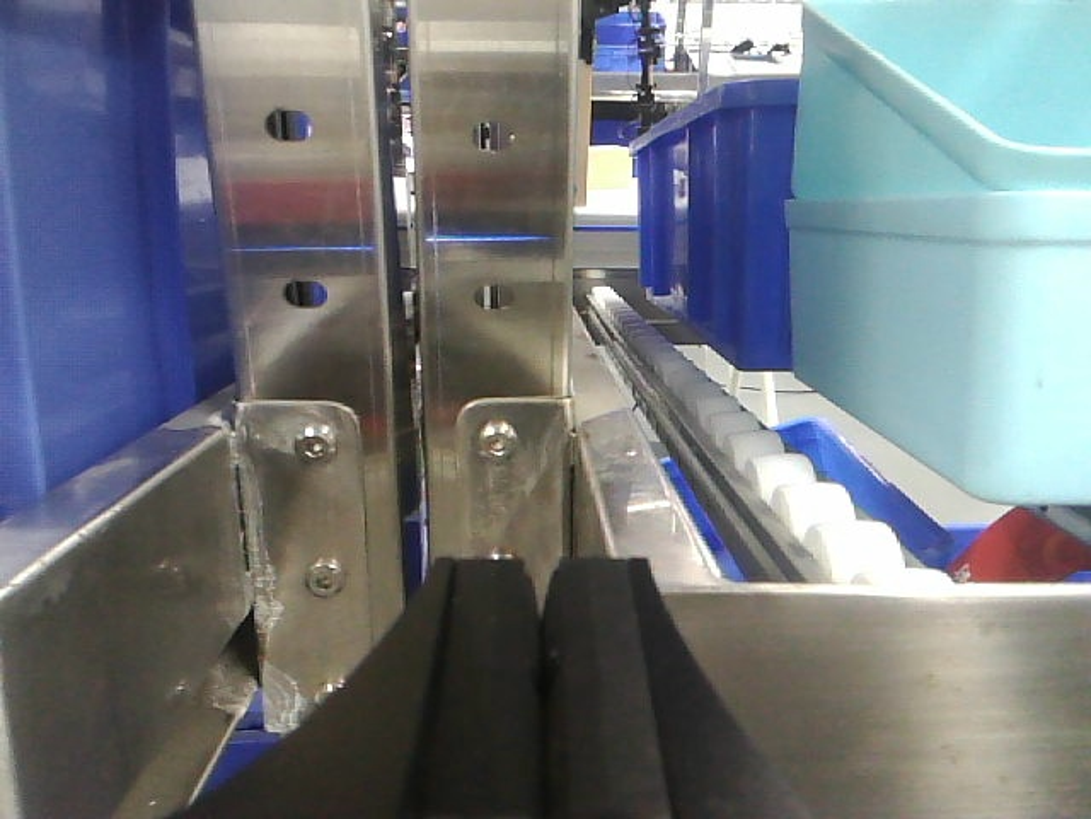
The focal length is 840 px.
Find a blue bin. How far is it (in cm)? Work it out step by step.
Pixel: (713, 234)
Edge pixels: (710, 343), (714, 89)
Span in the image = sqrt((714 - 710)^2 + (343 - 89)^2) = 254 px
Real span ≈ 17.3 cm
Distance = focal length * real span / span in the image = 840 * 17.3 / 254 = 57.2 cm
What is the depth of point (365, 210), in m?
0.229
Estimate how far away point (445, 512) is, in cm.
28.7
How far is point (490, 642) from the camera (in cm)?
9.3
